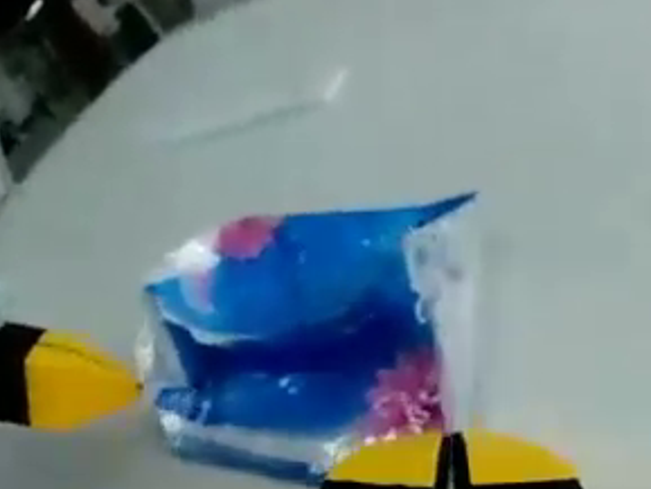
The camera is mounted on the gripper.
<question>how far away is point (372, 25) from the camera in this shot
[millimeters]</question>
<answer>422 mm, roughly.</answer>
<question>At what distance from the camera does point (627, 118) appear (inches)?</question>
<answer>Maybe 7.3 in.</answer>
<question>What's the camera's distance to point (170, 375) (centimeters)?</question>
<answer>Maybe 18.7 cm.</answer>
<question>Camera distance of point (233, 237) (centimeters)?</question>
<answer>The camera is 21.2 cm from point (233, 237).</answer>
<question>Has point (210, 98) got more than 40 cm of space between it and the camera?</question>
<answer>yes</answer>
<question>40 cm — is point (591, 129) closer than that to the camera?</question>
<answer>yes</answer>
